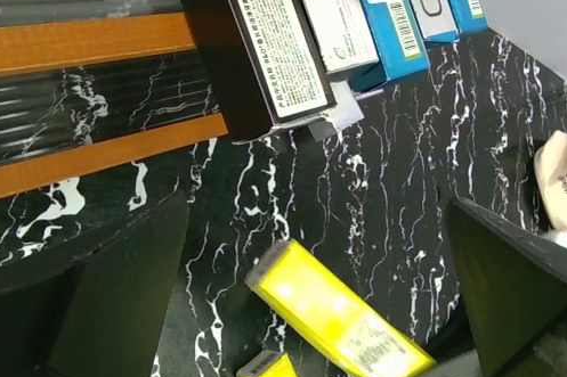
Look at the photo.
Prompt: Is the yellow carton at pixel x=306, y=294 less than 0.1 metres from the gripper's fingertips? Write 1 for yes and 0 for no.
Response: 0

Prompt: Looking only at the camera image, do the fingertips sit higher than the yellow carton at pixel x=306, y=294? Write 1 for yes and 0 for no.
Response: 1

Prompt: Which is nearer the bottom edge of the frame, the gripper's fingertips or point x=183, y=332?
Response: point x=183, y=332

